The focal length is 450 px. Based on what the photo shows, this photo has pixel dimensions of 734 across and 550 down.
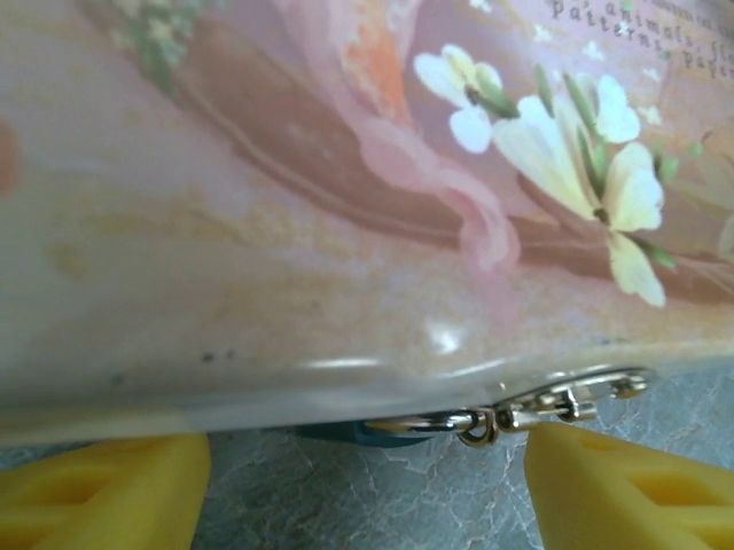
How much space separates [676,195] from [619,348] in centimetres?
2.6

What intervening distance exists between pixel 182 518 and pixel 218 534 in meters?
0.022

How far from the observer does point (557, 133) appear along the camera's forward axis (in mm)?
49

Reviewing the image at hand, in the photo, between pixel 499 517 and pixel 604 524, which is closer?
pixel 604 524

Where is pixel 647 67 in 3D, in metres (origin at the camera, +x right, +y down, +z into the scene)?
(0.041, -0.030, 0.065)

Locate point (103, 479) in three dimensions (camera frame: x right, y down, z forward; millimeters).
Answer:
(-40, 32, 70)

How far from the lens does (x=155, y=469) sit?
7.2 centimetres

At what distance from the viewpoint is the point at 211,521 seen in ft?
0.326

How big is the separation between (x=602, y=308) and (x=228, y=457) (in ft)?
0.296

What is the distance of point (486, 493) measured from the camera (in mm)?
130

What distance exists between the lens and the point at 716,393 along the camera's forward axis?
19.0 centimetres

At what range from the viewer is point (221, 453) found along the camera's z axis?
0.341 feet

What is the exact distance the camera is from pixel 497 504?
0.429ft

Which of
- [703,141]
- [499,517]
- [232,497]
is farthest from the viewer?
[499,517]

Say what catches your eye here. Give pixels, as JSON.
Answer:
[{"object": "pink tin", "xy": [345, 206]}, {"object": "padlock", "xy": [431, 423]}]

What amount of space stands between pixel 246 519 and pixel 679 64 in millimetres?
121

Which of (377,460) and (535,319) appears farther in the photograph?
(377,460)

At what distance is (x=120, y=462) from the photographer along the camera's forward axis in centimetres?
7.2
